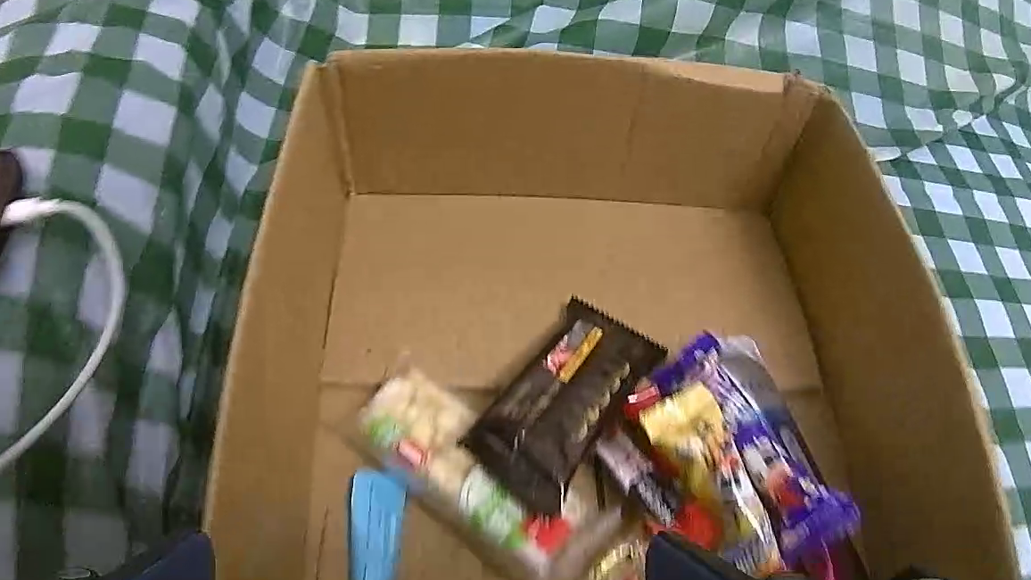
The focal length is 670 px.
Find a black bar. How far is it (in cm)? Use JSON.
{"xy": [561, 421], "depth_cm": 27.1}
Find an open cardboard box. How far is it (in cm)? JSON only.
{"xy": [570, 136], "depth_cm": 34.4}
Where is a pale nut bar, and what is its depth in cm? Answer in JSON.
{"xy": [445, 457], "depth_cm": 27.5}
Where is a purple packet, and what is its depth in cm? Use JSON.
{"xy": [784, 457], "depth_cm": 24.8}
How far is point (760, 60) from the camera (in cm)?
46.2
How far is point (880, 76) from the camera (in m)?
0.447
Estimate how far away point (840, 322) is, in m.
0.295
